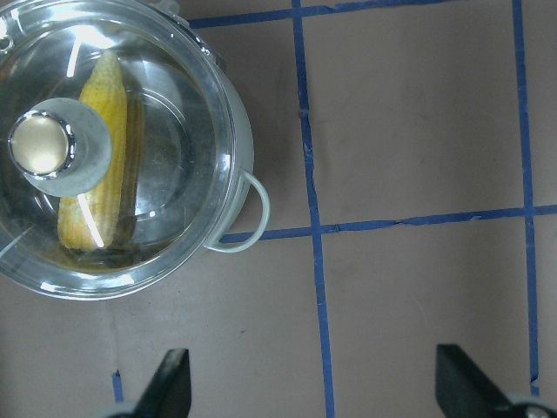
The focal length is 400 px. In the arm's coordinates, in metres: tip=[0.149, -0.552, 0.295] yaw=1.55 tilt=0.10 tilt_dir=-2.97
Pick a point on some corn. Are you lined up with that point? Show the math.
Corn: pixel (109, 94)
Spot straight below the gripper: (297, 257)
Error right in the picture ≈ -0.161 m
Error up in the picture ≈ 0.160 m
Picture right, in the arm's axes = (cos(yaw), sin(yaw)) = (cos(1.55), sin(1.55)) = (0.021, 1.000)
Picture up, in the arm's axes = (-sin(yaw), cos(yaw)) = (-1.000, 0.021)
Move = error right × picture right + error up × picture up = -0.161 × (0.021, 1.000) + 0.160 × (-1.000, 0.021) = (-0.163, -0.158) m
Target = tip + move = (0.149, -0.552) + (-0.163, -0.158) = (-0.014, -0.710) m
Distance to move = √((-0.163)² + (-0.158)²) = 0.227 m
Lined up (within 0.02 m)? 0.227 ≥ 0.02, so no
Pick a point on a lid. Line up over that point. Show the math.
Lid: pixel (175, 131)
Spot straight below the gripper: (297, 257)
Error right in the picture ≈ -0.108 m
Error up in the picture ≈ 0.128 m
Picture right, in the arm's axes = (cos(yaw), sin(yaw)) = (cos(1.55), sin(1.55)) = (0.021, 1.000)
Picture up, in the arm's axes = (-sin(yaw), cos(yaw)) = (-1.000, 0.021)
Move = error right × picture right + error up × picture up = -0.108 × (0.021, 1.000) + 0.128 × (-1.000, 0.021) = (-0.130, -0.105) m
Target = tip + move = (0.149, -0.552) + (-0.130, -0.105) = (0.019, -0.657) m
Distance to move = √((-0.130)² + (-0.105)²) = 0.167 m
Already lined up (within 0.02 m)? 0.167 ≥ 0.02, so no
